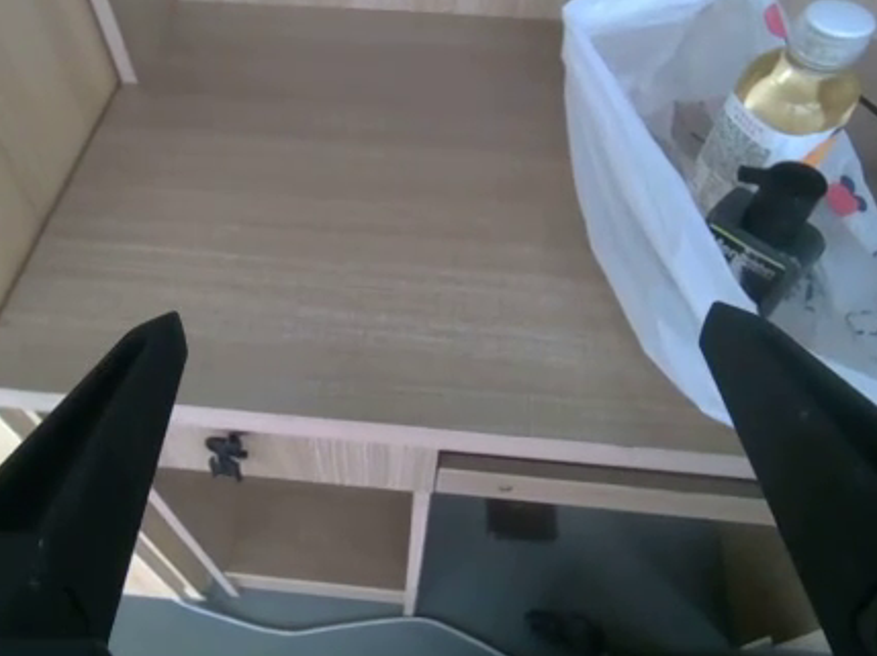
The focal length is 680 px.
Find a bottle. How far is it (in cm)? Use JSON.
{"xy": [794, 99], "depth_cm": 38.9}
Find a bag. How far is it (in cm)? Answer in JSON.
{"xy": [667, 37], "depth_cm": 50.7}
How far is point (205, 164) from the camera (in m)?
0.55
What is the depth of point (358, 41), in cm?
64.4
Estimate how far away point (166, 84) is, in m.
0.61
